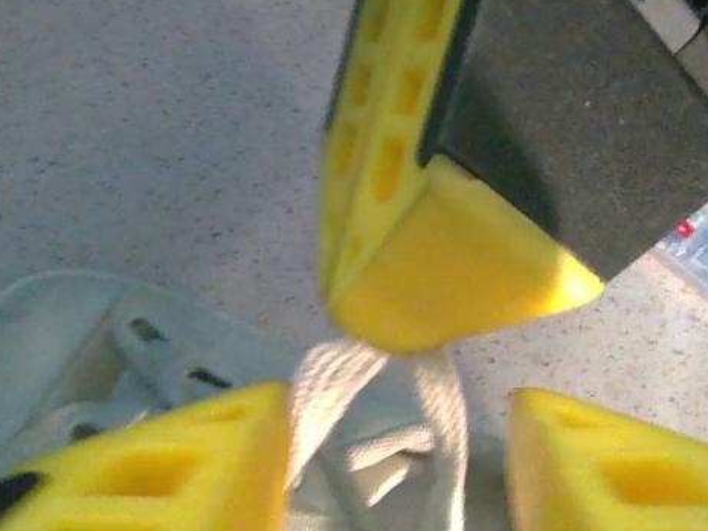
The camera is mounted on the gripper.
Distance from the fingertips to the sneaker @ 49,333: 0.160 m.
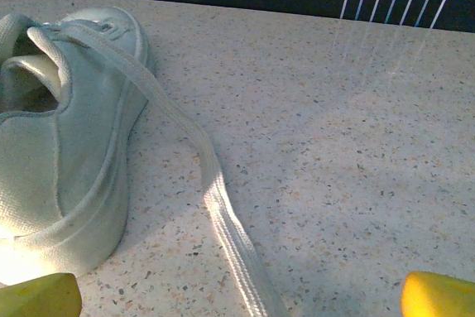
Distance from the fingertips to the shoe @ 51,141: 0.106 m.
